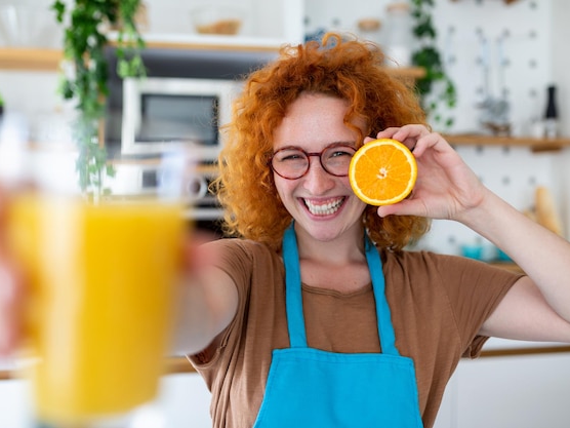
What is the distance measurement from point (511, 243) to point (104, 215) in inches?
39.5

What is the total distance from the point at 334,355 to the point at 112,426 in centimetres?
86

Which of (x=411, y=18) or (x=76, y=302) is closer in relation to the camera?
(x=76, y=302)

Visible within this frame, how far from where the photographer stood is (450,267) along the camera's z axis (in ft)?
4.73

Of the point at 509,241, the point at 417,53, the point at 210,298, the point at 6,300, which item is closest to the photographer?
the point at 6,300

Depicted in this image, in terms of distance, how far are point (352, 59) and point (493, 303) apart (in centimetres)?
66

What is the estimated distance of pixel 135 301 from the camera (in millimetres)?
438

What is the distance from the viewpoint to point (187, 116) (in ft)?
8.57

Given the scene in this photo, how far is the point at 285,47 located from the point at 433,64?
202 centimetres

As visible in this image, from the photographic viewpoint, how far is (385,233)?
1.55m

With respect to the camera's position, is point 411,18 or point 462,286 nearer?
point 462,286

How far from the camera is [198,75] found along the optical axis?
308 cm

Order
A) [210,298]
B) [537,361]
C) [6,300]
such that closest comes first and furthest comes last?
[6,300]
[210,298]
[537,361]

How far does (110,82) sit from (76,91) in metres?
0.45

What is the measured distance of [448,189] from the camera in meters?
1.28

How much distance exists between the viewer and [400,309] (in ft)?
4.47

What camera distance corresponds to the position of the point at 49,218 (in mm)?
402

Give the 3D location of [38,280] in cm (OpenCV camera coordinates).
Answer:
(-17, 5, 41)

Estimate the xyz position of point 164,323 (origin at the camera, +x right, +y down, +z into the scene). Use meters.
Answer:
(-0.09, 0.09, 0.47)

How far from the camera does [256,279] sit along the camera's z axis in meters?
1.30

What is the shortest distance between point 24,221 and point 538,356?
2.75 m

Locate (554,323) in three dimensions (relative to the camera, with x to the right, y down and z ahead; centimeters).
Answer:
(59, 24, 131)

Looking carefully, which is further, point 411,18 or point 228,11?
point 411,18
